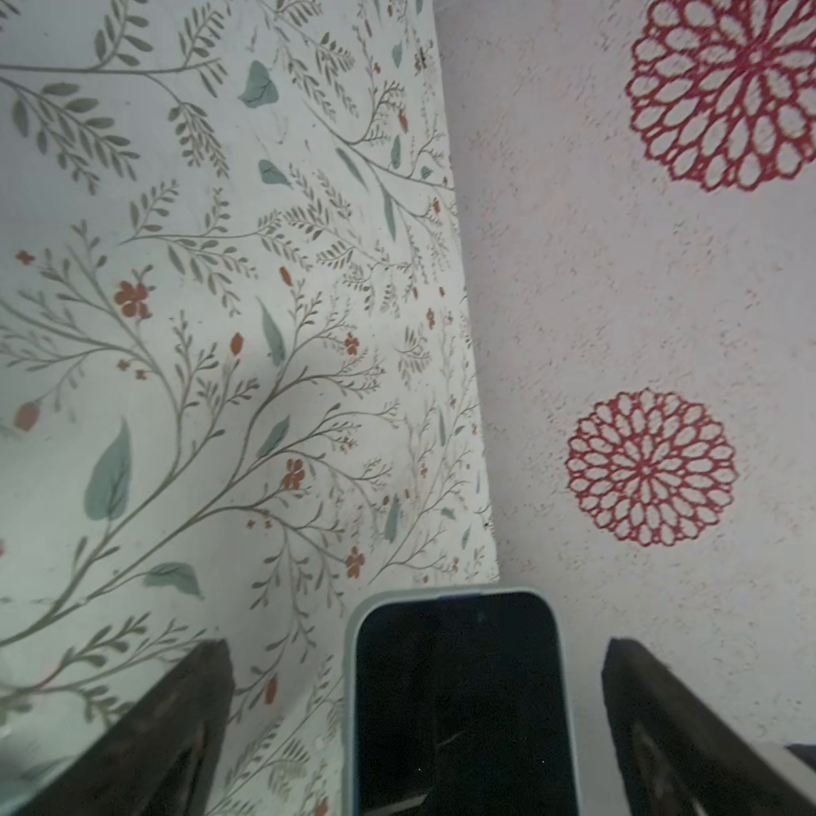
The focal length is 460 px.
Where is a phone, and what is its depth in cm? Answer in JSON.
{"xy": [459, 712], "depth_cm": 14.5}
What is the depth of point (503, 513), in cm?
59.7
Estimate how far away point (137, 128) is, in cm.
17.4
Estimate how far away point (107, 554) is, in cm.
15.5
